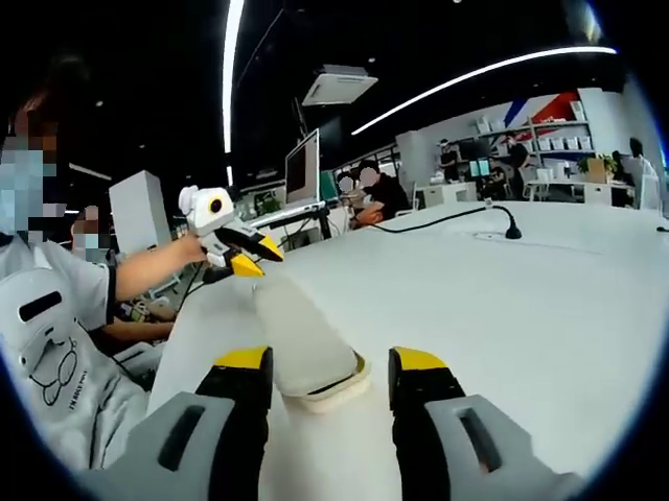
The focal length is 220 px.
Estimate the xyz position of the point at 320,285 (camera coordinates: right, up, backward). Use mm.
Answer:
(-18, -57, -353)

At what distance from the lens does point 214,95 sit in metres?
2.281

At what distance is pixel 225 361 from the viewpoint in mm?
81

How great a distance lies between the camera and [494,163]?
3262 millimetres

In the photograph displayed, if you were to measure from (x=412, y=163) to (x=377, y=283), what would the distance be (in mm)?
5819

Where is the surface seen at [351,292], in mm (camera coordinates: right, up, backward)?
(28, -59, -298)

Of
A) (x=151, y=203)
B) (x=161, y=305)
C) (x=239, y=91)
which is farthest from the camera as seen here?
(x=151, y=203)

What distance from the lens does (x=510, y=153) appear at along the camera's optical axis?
3.019 m

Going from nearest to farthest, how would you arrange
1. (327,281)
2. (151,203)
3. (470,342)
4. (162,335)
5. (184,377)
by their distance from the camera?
(470,342) < (184,377) < (327,281) < (162,335) < (151,203)

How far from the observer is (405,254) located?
1.330 feet

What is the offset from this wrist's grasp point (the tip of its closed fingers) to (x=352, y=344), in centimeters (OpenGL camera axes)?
(0.8, -3.2, -6.1)

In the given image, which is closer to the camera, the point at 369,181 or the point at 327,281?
the point at 327,281

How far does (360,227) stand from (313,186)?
1.632 m

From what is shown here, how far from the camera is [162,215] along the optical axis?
12.983 feet

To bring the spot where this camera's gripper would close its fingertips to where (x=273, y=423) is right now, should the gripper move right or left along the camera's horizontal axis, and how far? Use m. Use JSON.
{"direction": "left", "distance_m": 0.051}

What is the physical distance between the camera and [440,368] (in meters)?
0.076

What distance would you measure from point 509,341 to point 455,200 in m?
3.628

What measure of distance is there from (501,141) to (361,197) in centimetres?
361.3

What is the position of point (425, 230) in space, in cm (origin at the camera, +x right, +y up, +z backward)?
(25.2, 5.3, -55.1)

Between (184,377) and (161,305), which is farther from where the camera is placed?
(161,305)

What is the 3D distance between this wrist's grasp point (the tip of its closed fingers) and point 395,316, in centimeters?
10.5

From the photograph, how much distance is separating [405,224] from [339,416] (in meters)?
0.635

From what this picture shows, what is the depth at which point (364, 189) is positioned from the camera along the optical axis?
2.574 m

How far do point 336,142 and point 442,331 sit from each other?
77.09 inches

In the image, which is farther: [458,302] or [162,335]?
[162,335]

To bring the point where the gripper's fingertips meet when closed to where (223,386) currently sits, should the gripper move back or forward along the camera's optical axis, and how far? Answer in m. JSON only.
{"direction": "back", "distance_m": 0.063}

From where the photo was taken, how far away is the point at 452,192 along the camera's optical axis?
3.096 meters
